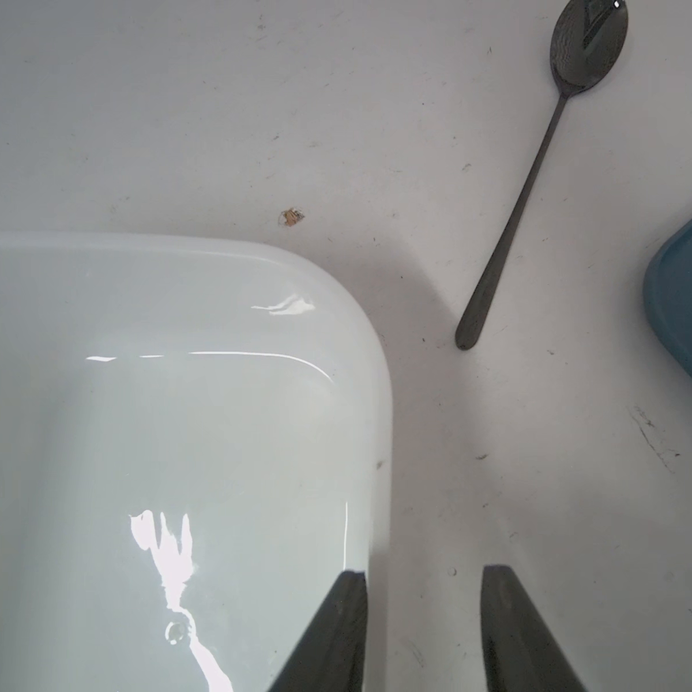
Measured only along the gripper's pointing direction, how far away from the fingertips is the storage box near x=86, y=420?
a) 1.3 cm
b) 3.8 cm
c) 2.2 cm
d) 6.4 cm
d) 6.4 cm
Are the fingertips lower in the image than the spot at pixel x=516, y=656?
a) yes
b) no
b) no
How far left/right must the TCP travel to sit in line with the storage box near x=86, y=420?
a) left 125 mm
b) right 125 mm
a) left 125 mm
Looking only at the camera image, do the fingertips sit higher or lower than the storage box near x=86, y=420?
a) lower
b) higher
a) lower
